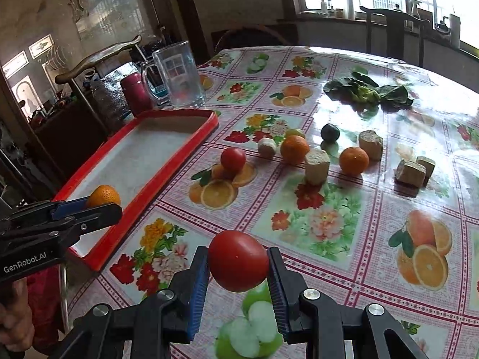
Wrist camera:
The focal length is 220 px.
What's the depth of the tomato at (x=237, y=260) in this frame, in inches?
About 4.1 inches

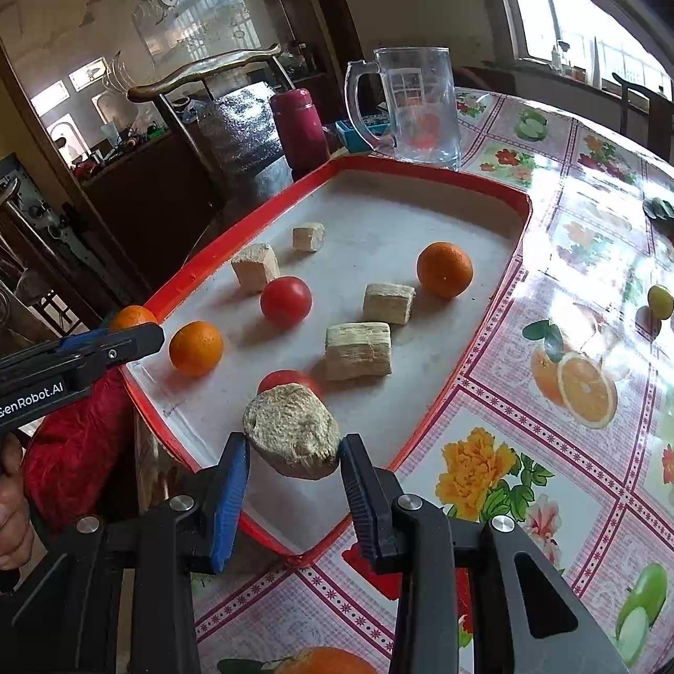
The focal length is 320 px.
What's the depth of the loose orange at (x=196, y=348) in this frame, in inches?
About 7.3 inches

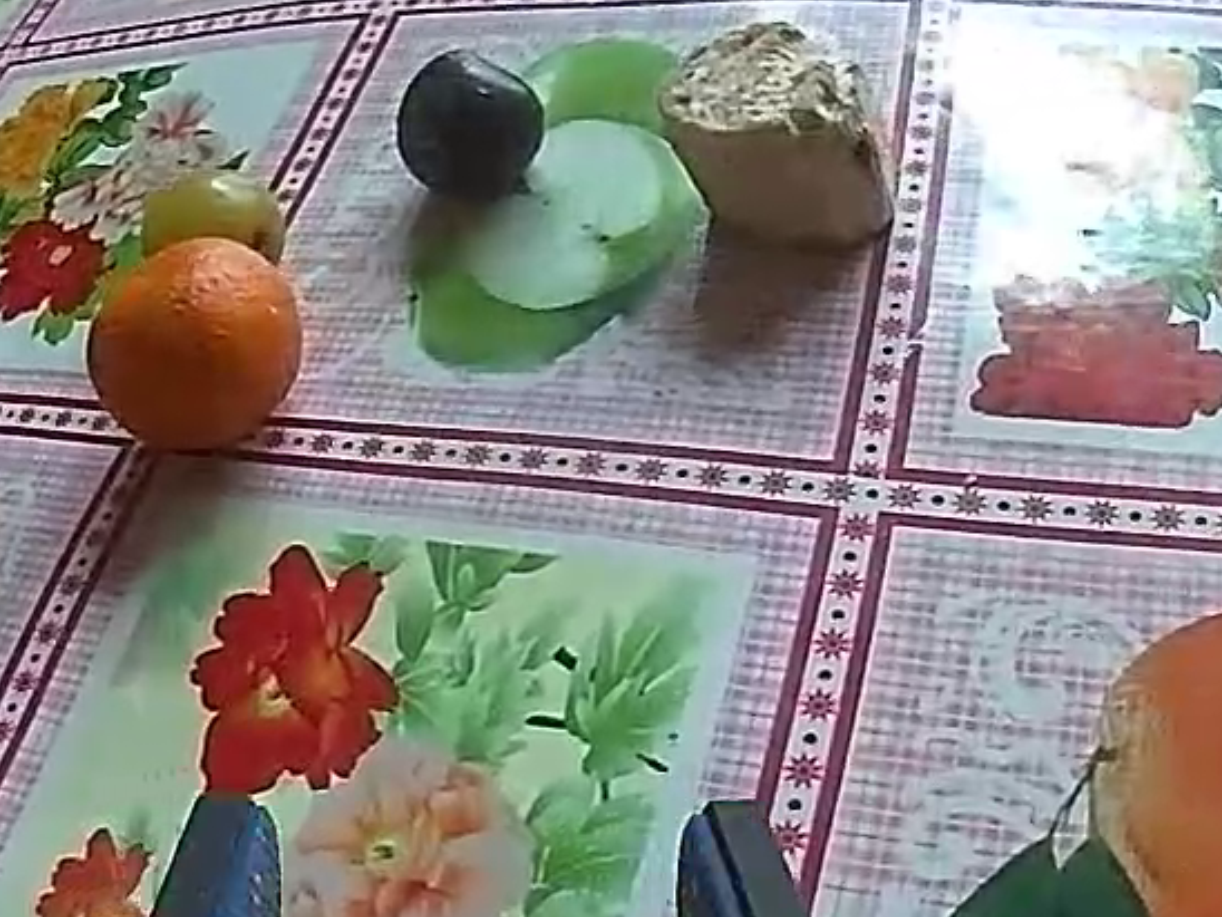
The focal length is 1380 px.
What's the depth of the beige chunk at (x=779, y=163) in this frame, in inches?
About 8.1 inches

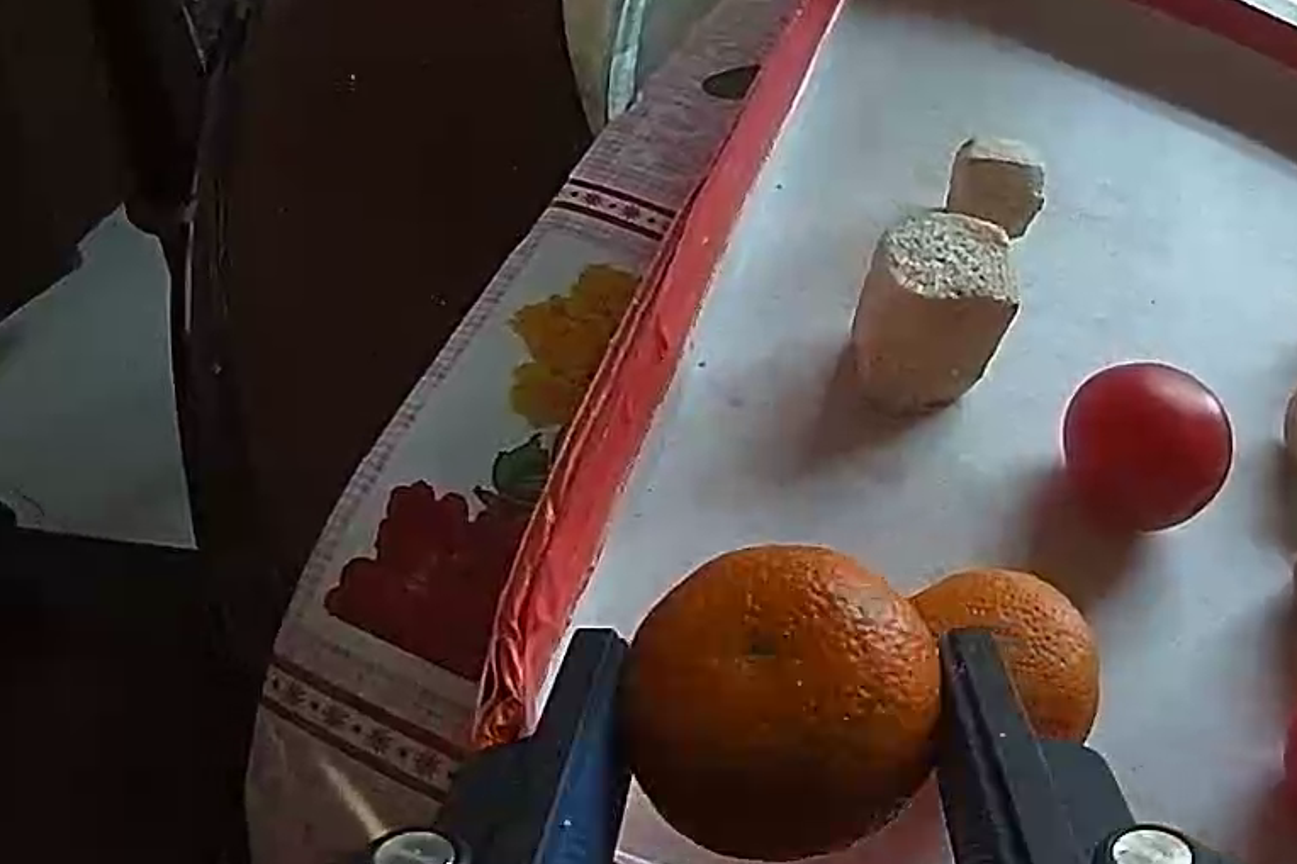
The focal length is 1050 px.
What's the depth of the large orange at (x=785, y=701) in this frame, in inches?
About 4.0 inches

